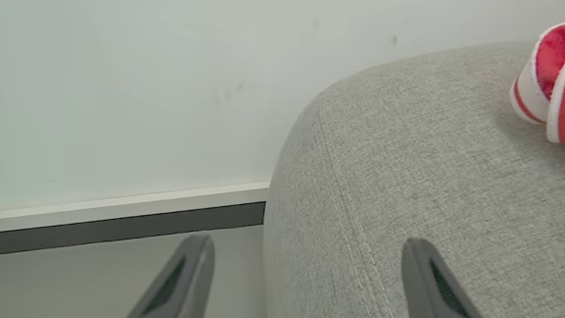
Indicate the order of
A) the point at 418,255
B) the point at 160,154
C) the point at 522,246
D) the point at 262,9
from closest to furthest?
the point at 418,255 → the point at 522,246 → the point at 262,9 → the point at 160,154

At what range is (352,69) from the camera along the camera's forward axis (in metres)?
0.571

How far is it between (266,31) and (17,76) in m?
0.269

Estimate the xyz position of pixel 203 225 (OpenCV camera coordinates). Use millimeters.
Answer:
(-109, 92, 666)

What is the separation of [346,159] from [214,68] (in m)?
0.347

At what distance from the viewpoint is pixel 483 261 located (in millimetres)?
162

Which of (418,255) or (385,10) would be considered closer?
(418,255)

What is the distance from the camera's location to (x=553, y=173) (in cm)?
18.4

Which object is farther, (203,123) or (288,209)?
(203,123)

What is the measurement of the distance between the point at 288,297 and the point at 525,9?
488mm

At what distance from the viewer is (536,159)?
0.193m

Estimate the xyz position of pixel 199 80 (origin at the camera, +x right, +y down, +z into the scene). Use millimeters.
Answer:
(-93, -86, 561)

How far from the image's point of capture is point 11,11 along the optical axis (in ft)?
1.645

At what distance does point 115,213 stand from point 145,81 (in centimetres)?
18.7

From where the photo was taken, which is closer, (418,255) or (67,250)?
(418,255)

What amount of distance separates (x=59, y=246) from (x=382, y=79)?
0.547 metres

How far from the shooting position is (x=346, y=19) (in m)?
0.538

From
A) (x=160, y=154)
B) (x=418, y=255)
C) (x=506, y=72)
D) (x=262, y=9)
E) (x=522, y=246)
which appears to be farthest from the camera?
(x=160, y=154)

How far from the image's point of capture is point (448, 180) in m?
0.199

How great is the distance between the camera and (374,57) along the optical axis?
564 millimetres

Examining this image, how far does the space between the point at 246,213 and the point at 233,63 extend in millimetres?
213

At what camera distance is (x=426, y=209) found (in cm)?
19.2

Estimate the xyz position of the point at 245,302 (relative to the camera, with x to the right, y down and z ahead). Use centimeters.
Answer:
(-4.6, 17.6, 57.4)
